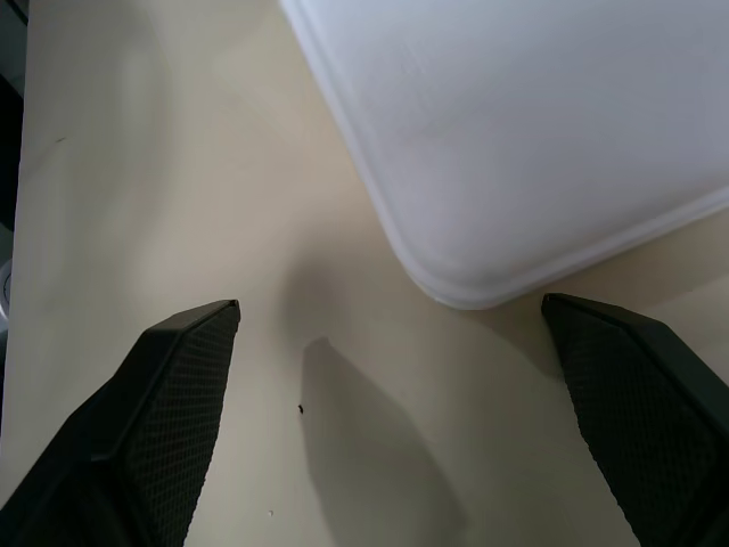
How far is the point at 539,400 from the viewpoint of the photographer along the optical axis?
0.093 metres

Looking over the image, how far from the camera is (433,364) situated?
0.340 feet

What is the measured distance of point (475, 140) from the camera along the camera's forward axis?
0.344 feet

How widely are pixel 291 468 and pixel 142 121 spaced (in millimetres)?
141

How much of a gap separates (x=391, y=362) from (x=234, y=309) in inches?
1.52

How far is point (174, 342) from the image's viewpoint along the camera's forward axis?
71 mm

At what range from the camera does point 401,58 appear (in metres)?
0.119

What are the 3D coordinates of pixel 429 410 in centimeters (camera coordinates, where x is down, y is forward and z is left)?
(3.1, 10.1, -1.6)

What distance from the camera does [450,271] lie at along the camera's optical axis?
0.103 metres

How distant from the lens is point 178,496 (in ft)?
0.224

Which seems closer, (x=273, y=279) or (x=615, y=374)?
(x=615, y=374)

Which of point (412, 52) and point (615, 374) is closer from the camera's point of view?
point (615, 374)

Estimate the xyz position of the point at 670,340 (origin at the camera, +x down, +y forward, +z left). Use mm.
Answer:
(10, 69, -49)

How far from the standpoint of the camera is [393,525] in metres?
0.096

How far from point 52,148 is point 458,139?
17.3 cm

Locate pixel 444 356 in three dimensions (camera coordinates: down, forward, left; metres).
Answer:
(0.019, 0.103, -0.020)

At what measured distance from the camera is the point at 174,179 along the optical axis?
0.155m

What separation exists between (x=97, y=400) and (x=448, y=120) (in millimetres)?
93

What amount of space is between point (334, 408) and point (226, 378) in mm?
29

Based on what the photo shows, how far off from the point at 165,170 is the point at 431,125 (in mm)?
98

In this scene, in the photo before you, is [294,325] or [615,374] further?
[294,325]
